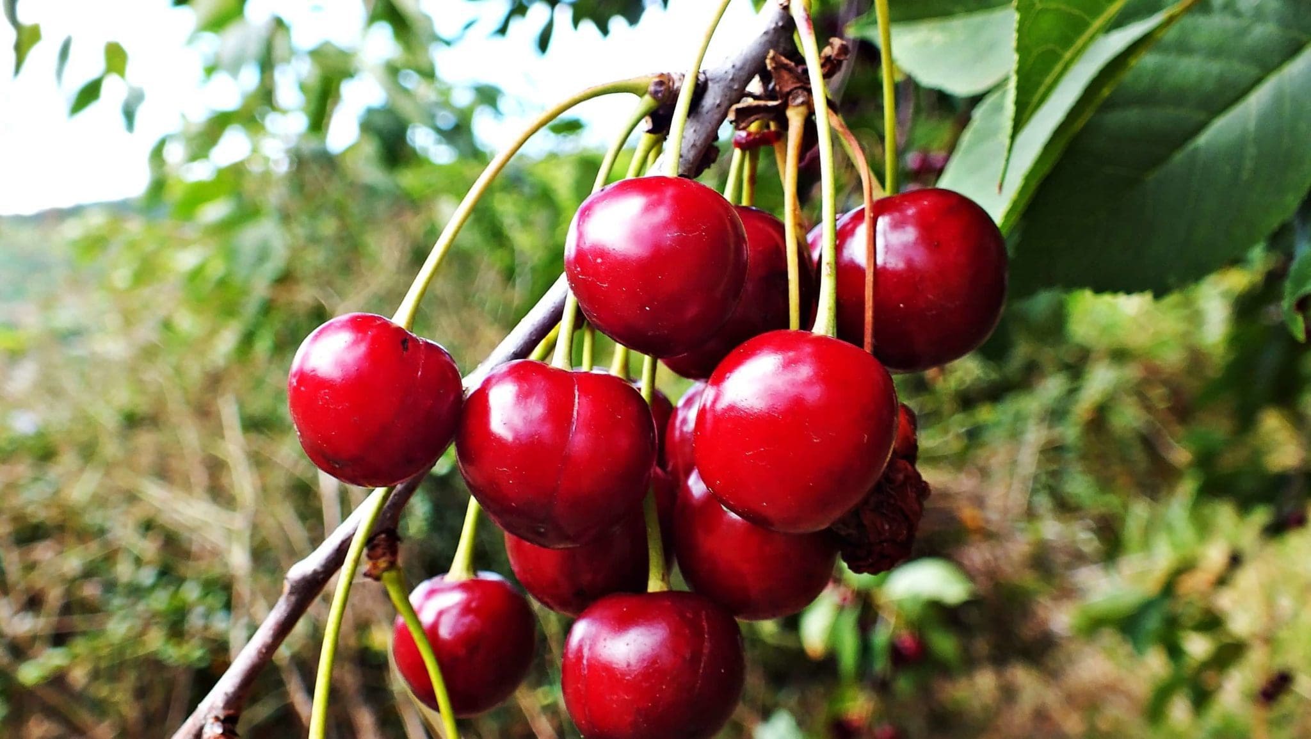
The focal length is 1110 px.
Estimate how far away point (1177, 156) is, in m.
0.168
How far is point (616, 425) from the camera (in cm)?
10.8
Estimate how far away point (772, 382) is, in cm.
10.0
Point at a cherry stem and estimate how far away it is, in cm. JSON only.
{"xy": [486, 182], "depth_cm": 11.4}
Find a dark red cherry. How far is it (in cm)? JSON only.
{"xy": [796, 428], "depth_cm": 9.9}
